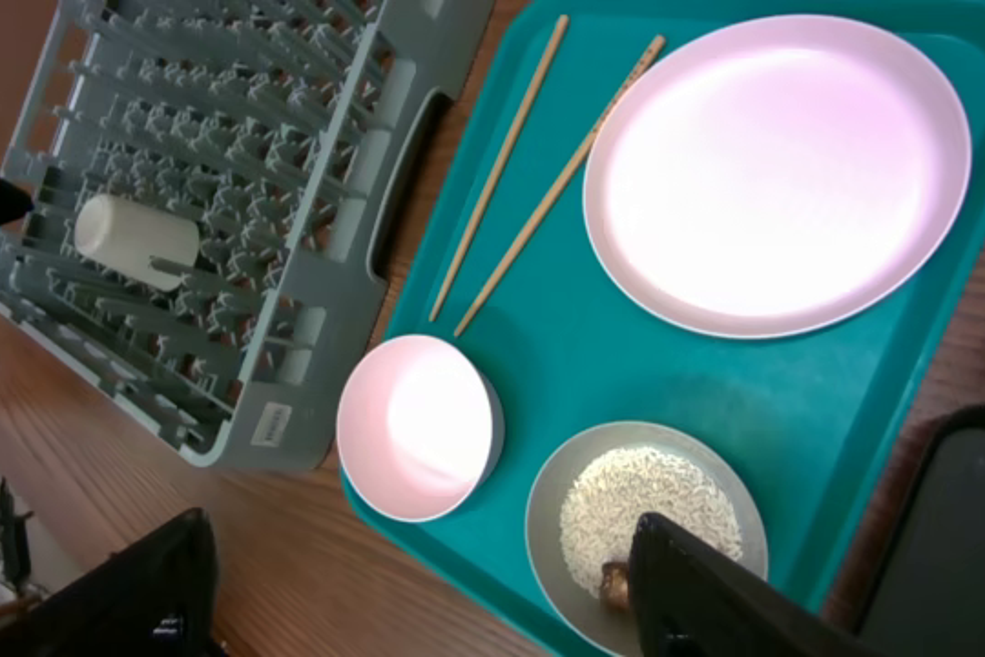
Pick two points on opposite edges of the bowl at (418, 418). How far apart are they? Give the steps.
Real span ≈ 11.4 cm
Opposite edges: (355, 369), (474, 488)
Span in the image = sqrt((474 - 355)^2 + (488 - 369)^2) = 168 px
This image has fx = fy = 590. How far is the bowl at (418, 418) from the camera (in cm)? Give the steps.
Depth = focal length * real span / span in the image = 590 * 11.4 / 168 = 40.0 cm
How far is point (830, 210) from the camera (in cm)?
31.8
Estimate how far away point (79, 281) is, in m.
0.677
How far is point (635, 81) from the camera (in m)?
0.391
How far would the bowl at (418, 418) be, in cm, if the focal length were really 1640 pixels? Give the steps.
Depth = focal length * real span / span in the image = 1640 * 11.4 / 168 = 111.3 cm
